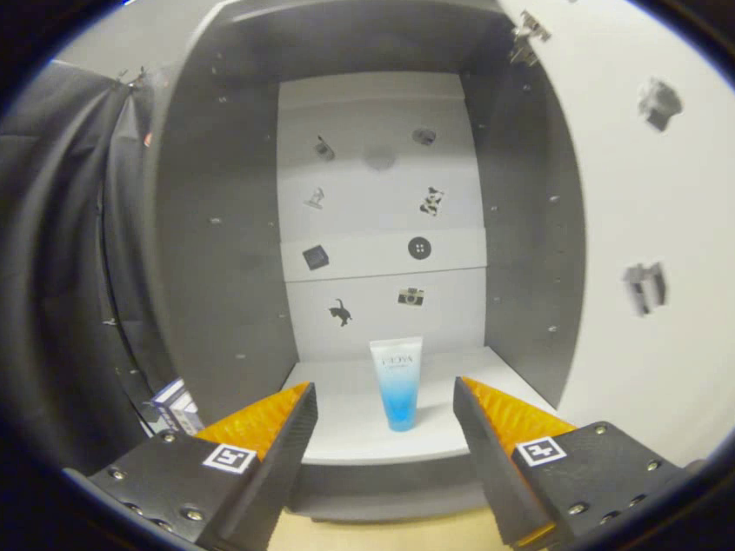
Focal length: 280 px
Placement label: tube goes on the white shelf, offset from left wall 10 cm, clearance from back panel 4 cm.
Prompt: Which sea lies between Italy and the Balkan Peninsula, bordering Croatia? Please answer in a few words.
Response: The Adriatic Sea

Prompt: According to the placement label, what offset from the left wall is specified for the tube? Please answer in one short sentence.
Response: The specified offset from the left wall is 10 cm.

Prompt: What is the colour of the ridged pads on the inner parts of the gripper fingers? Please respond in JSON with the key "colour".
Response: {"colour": "orange"}

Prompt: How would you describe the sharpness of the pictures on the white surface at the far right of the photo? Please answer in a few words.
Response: Noticeably blurred

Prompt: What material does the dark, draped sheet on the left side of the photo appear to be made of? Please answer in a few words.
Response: Black fabric

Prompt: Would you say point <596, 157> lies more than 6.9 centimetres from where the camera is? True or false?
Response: true

